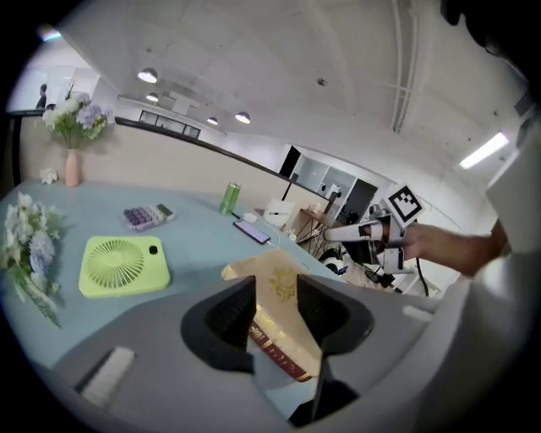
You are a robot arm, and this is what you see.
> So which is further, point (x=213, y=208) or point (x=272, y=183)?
point (x=272, y=183)
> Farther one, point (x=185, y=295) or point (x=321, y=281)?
point (x=321, y=281)
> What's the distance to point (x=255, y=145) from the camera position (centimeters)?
482.3 cm
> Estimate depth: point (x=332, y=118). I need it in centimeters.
277.0 cm
